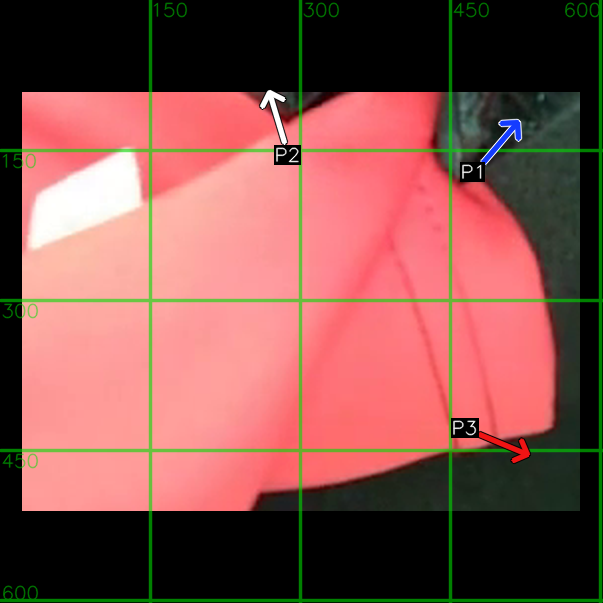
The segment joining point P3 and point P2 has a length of 5 inches.
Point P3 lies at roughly 8 inches from the camera.
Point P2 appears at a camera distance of 5 inches.
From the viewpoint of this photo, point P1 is 5 inches away.
